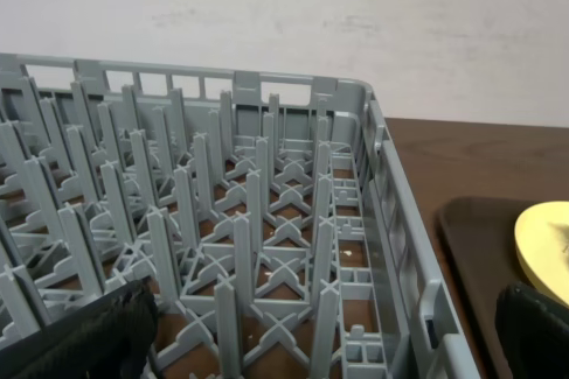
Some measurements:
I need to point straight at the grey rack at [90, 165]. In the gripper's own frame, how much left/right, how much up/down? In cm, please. 20.9 left, then 7.3 down
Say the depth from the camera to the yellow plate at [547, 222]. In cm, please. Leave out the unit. 38.9
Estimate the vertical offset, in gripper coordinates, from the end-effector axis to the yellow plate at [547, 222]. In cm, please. 14.7 down
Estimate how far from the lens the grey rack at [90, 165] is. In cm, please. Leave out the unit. 33.8
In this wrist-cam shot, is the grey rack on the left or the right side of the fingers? left
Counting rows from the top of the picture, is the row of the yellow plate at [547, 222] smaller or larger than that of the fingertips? smaller
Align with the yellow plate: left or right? right
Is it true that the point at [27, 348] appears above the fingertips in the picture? no
